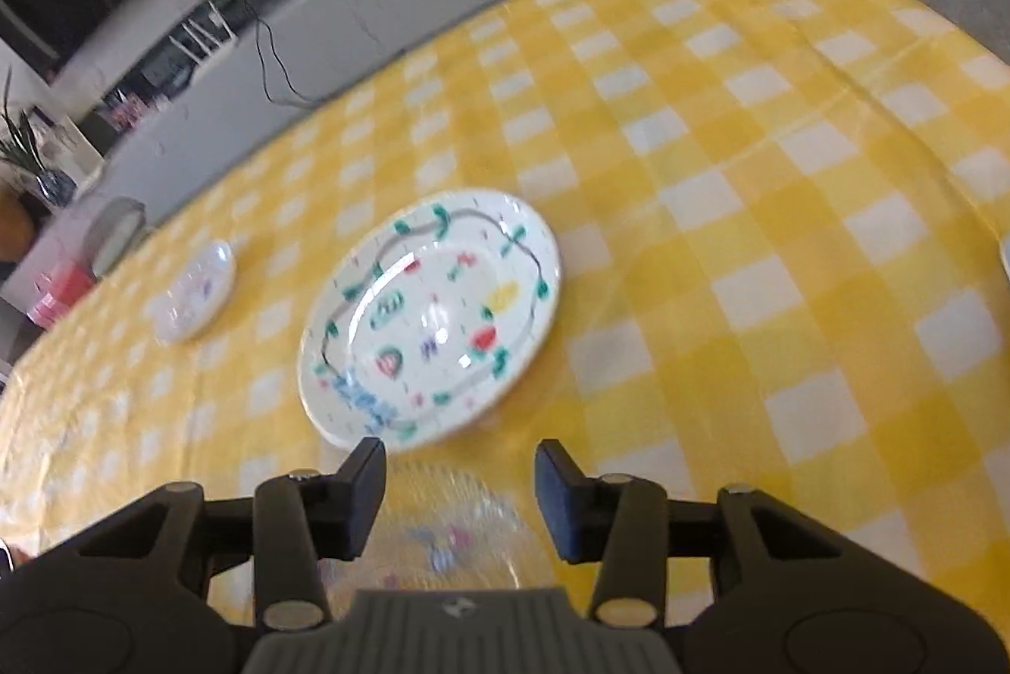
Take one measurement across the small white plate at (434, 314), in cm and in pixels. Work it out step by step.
Real size ≈ 14.4 cm
Edges: (308, 415), (548, 228)
Apparent size = √((548 - 308)² + (415 - 228)²) = 304 px
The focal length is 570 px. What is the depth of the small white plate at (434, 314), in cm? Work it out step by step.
Depth = focal length × real size / apparent size = 570 × 14.4 / 304 = 27.0 cm
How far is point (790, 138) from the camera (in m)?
0.223
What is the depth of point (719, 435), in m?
0.176
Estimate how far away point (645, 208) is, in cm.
24.6
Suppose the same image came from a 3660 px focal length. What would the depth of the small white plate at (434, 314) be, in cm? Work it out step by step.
Depth = focal length × real size / apparent size = 3660 × 14.4 / 304 = 173.4 cm
